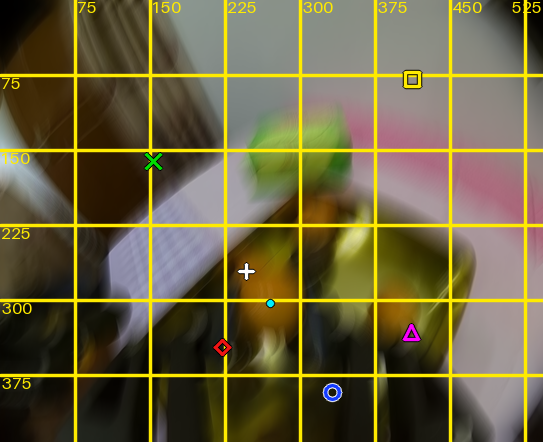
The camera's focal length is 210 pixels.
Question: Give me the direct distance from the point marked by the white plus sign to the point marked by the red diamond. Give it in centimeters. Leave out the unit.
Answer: 9.9

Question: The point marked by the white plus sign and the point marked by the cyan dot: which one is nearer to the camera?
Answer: point marked by the cyan dot

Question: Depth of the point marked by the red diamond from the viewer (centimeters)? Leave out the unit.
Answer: 6.9

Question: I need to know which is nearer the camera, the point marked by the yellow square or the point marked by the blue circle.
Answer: point marked by the blue circle

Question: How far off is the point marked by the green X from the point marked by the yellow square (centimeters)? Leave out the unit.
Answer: 106.0

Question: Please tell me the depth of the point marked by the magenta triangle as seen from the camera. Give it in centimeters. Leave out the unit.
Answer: 12.4

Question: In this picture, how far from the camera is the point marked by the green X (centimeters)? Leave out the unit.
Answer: 88.0

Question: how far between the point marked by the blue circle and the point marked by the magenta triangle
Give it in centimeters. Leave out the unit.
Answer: 7.8

